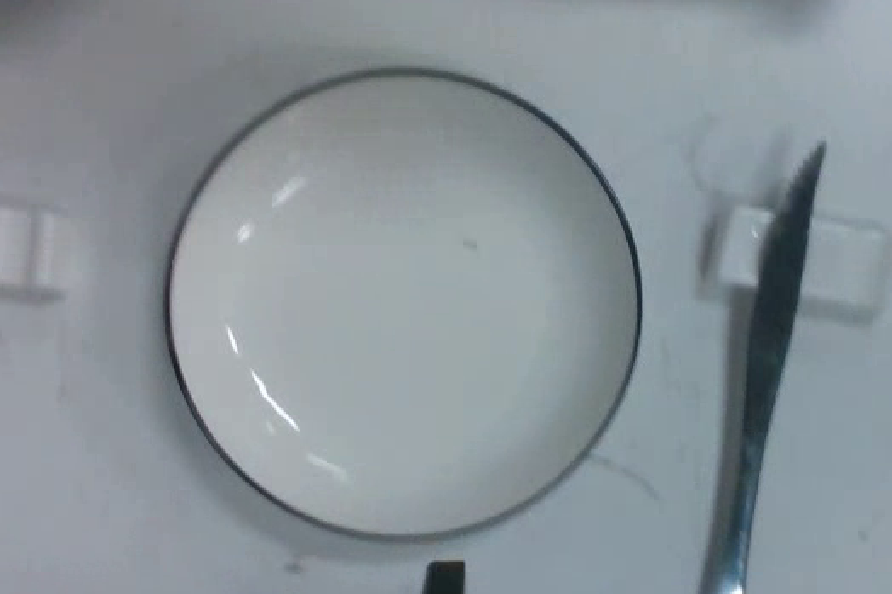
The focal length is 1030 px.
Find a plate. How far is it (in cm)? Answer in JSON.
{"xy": [399, 307], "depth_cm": 41.3}
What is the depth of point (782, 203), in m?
0.406
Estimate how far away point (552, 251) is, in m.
0.411
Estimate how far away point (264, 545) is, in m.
0.419
